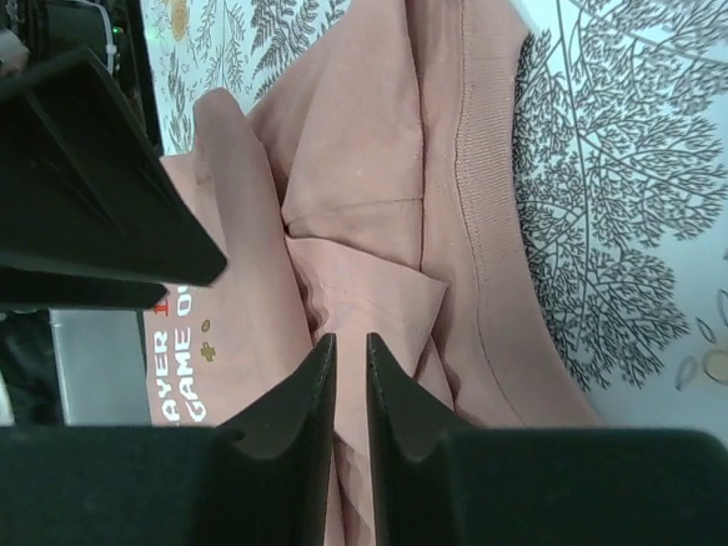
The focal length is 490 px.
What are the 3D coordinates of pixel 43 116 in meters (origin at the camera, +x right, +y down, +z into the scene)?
(-0.086, -0.042, 0.129)

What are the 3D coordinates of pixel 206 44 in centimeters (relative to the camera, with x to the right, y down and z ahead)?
(-10.0, -14.5, 31.0)

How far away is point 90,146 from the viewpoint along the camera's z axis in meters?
0.15

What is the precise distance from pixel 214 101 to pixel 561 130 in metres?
0.15

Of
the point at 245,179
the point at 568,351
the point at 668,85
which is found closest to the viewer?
the point at 668,85

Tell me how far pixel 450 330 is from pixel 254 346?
89 mm

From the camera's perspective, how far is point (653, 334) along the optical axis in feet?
0.44

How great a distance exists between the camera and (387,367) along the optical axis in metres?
0.11

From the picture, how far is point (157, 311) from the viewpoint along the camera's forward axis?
0.949 ft

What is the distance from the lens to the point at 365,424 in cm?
20.4

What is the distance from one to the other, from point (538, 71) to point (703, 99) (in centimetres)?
4.7

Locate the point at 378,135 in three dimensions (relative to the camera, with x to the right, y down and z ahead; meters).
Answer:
(0.006, -0.051, 0.183)

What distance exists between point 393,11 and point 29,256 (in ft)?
0.44

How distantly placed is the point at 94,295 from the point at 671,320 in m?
0.20

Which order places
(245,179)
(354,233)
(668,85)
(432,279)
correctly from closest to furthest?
(668,85)
(432,279)
(354,233)
(245,179)

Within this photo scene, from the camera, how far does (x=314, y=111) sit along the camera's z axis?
0.19 m

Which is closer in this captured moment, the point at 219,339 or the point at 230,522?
the point at 230,522

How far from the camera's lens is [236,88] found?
0.941ft

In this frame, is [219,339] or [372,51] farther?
[219,339]

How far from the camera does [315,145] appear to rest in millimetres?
193

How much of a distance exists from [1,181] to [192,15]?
242 millimetres

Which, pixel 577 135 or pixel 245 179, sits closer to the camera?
pixel 577 135

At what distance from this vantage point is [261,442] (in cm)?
7.0
